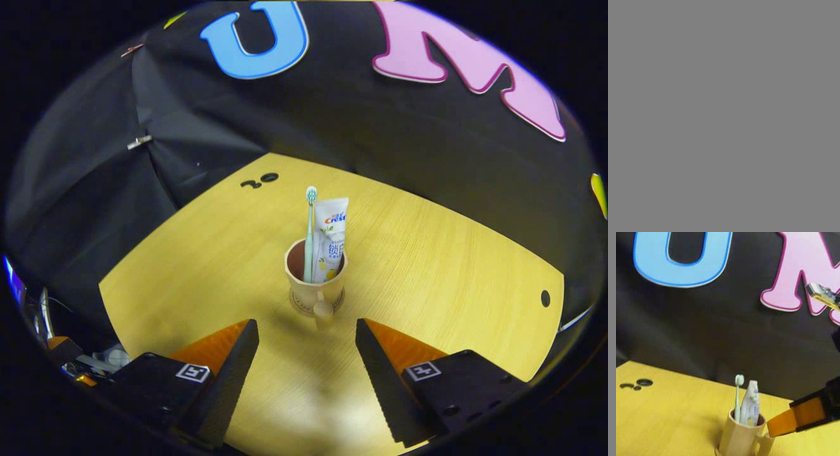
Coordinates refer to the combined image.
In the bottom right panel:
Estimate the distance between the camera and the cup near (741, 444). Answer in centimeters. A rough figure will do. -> Its depth is about 41 centimetres.
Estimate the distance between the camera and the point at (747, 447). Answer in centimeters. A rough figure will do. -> Its depth is about 41 centimetres.
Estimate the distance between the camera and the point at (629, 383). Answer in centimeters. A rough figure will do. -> Its depth is about 65 centimetres.
